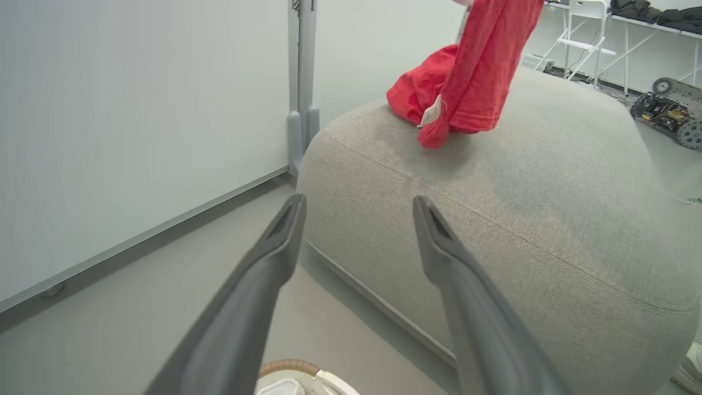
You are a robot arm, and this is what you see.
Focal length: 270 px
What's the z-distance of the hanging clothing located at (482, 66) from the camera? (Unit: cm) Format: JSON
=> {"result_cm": 28.1}
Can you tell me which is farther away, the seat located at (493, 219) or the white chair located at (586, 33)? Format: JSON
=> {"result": "white chair"}
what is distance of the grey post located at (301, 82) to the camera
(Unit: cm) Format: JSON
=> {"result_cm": 69.3}
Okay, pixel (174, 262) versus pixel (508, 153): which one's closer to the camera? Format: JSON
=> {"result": "pixel (508, 153)"}
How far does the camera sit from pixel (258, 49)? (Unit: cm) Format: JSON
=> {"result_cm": 55.3}
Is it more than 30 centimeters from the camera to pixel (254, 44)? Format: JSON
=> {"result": true}
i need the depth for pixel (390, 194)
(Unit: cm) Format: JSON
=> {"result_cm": 36.4}
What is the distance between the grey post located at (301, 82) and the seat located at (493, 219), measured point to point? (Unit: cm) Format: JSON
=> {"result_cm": 57.7}
